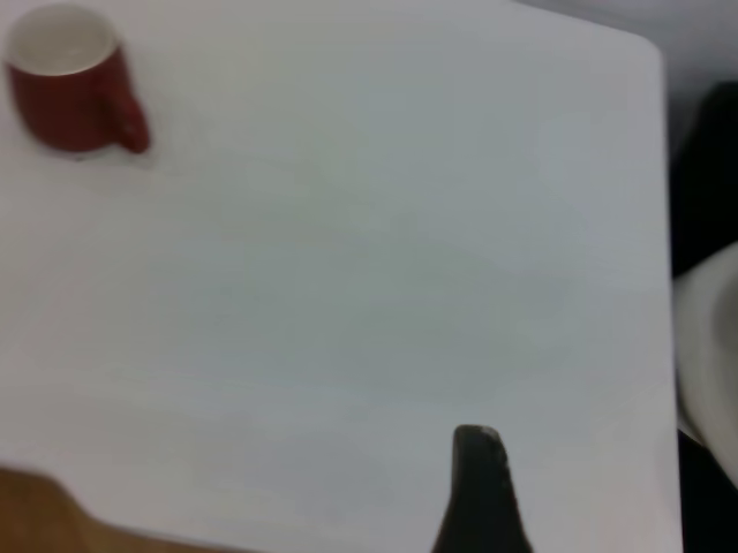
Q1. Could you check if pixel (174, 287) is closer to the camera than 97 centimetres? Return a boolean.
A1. true

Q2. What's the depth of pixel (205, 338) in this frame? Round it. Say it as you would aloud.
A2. fifty-three centimetres

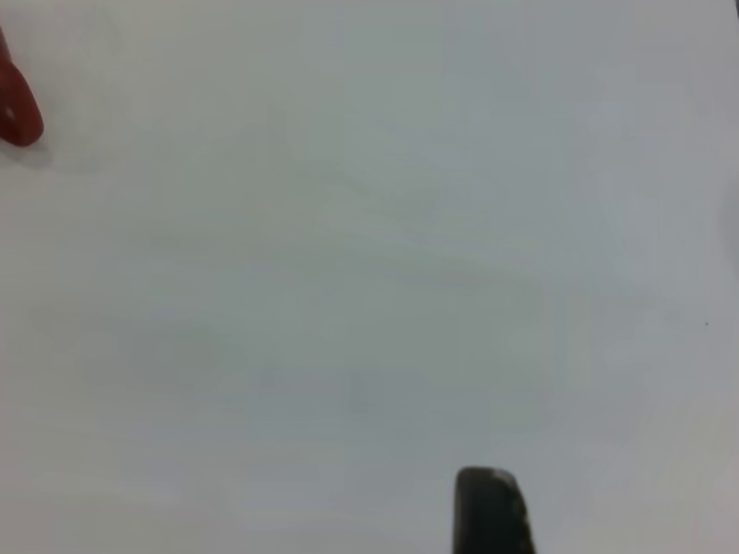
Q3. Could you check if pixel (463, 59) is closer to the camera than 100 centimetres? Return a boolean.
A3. true

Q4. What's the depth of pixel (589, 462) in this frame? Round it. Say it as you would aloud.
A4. fifty centimetres

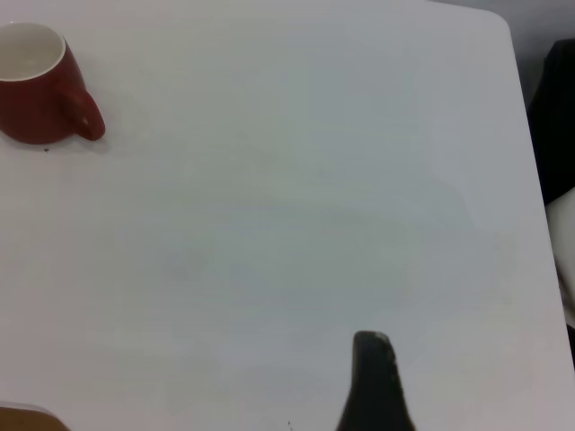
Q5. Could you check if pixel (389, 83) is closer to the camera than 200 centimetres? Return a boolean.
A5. true

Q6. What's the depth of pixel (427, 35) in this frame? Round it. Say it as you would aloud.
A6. seventy centimetres

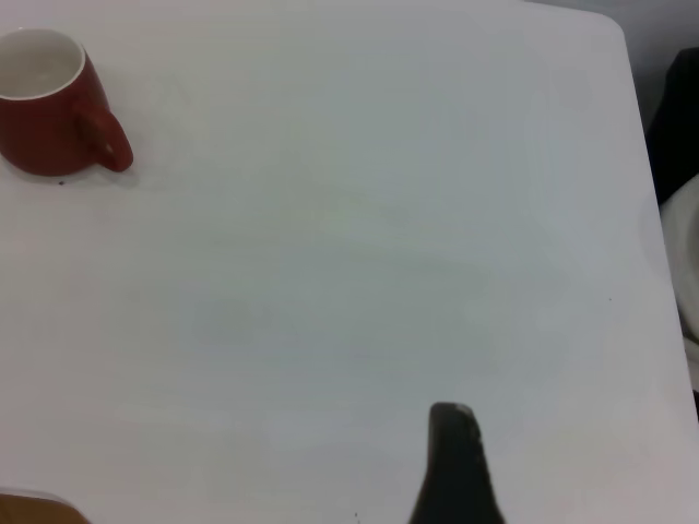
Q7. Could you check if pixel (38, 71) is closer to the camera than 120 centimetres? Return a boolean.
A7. true

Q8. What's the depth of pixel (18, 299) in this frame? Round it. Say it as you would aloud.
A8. fifty centimetres

